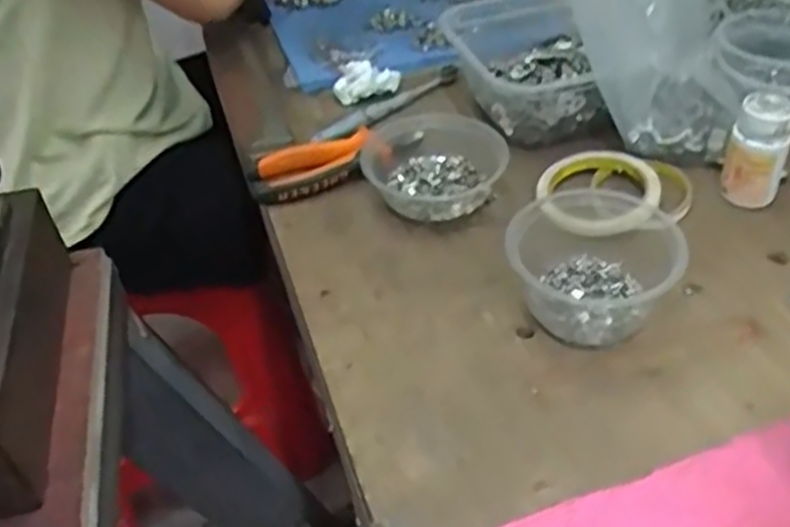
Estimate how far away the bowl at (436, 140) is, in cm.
63.9
